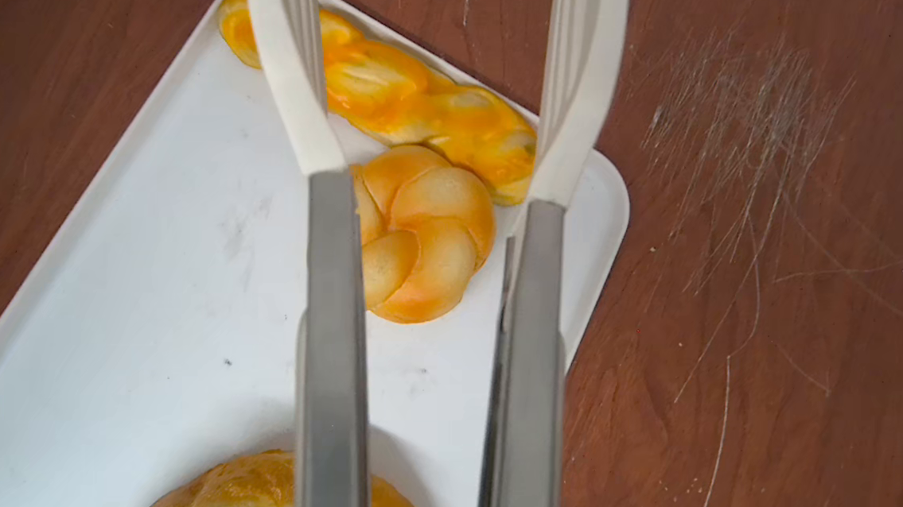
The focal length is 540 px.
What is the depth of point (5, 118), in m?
0.289
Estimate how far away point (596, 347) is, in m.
0.310
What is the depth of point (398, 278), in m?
0.266
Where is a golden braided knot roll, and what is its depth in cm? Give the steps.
Location: (422, 203)
Edge pixels: (418, 146), (435, 317)
Apparent size = sqrt((435 - 418)^2 + (317 - 146)^2) = 172 px
Physical size ≈ 8.4 cm
Distance from the camera = focal length * physical size / apparent size = 540 * 8.4 / 172 = 26.4 cm
